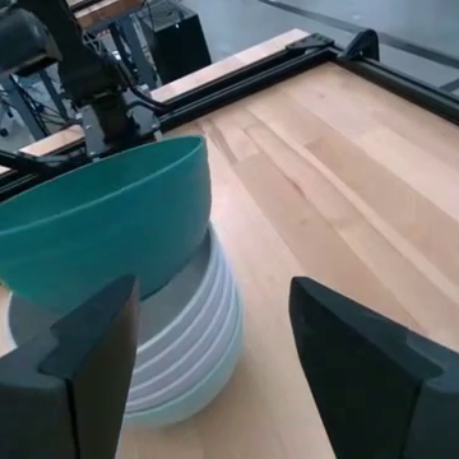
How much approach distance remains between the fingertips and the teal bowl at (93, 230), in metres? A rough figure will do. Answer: 0.08 meters ahead.
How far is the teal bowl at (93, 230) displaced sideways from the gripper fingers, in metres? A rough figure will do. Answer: From here, 0.05 meters left.
